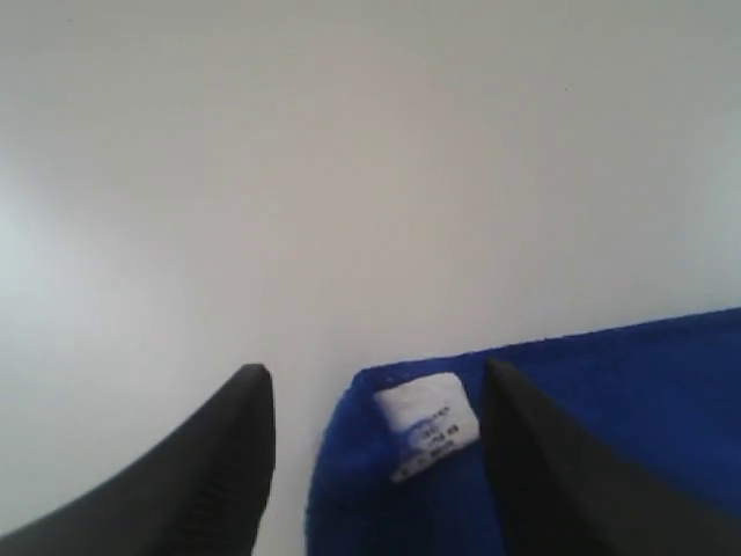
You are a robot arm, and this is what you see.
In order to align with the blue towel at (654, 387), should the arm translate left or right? right
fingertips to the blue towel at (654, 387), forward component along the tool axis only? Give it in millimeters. 35
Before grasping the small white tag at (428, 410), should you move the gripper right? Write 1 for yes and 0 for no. 1
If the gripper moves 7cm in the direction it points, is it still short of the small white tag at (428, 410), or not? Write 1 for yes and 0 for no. 0
